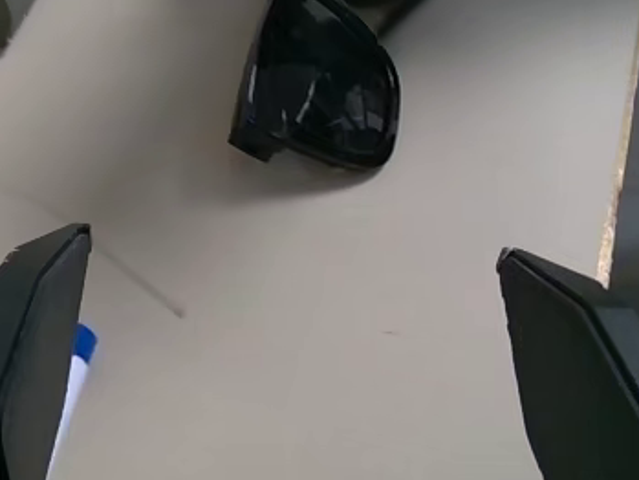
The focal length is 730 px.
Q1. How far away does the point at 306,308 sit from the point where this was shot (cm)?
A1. 19.1 centimeters

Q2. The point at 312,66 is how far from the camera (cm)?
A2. 22.4 centimeters

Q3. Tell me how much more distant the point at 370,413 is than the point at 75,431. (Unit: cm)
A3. 2.4 centimeters

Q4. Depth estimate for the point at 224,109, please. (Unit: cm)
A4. 22.2 centimeters

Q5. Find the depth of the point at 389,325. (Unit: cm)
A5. 19.5 centimeters

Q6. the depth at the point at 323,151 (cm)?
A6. 21.4 centimeters

